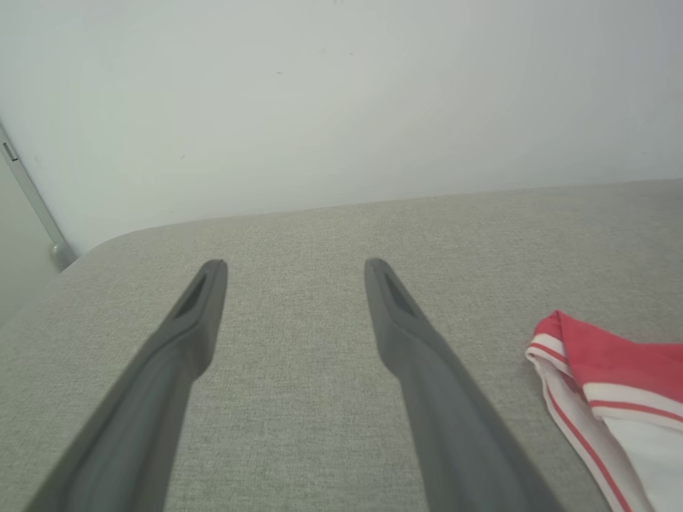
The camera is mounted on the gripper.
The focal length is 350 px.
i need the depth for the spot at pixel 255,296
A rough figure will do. 31 centimetres, roughly.
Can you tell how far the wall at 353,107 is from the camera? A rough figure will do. 59 centimetres.
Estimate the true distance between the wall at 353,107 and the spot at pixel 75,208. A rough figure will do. Approximately 63 centimetres.
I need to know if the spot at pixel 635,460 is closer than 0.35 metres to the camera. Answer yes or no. yes
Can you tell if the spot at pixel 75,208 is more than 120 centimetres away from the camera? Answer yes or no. no
